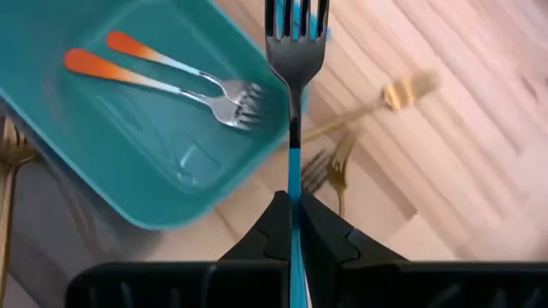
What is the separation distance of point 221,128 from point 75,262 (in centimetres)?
17.0

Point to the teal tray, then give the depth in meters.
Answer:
[146,192], 0.205 meters

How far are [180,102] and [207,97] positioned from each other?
0.087 feet

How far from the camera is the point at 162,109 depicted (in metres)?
0.245

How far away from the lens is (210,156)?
0.799 feet

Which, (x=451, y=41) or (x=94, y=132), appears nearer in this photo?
(x=94, y=132)

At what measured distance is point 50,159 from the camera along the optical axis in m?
0.237

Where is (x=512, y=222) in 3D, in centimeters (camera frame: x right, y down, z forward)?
(22.6, 6.3, 25.9)

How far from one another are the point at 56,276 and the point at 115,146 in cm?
12.4

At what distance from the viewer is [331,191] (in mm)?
252

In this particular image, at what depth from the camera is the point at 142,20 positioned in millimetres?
250

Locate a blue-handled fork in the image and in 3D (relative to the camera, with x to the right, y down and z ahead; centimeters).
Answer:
[294,51], at (0.8, -3.9, 10.4)

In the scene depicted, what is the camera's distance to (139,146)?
241 millimetres

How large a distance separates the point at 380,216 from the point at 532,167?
0.515 ft

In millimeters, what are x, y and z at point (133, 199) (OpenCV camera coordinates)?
(-91, 29, 180)

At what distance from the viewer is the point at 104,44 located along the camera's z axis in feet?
0.811

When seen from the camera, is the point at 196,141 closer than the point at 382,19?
Yes

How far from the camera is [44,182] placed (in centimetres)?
23.9
